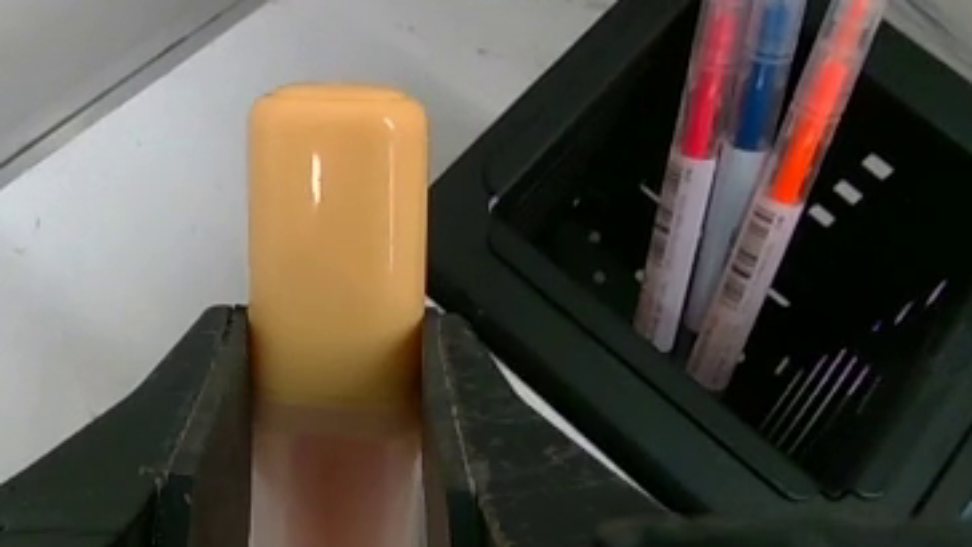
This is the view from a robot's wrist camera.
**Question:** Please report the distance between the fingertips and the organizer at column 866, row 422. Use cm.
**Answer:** About 9.8 cm.

